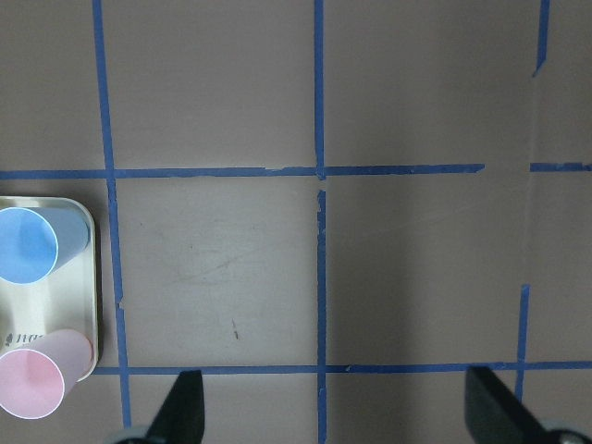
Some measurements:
point (562, 276) depth value: 50.5 centimeters.
sensor-to-point (227, 269) distance: 50.6 centimeters.
point (147, 350) ↔ point (271, 164) distance: 27.0 centimeters.
